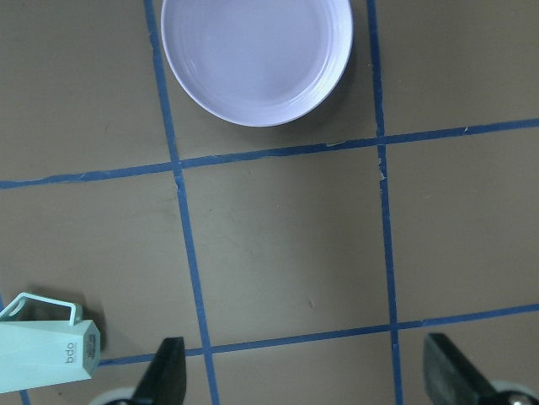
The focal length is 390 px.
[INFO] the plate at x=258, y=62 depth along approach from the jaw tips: 11.7 inches
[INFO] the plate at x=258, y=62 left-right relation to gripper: left
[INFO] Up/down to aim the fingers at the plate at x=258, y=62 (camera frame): up
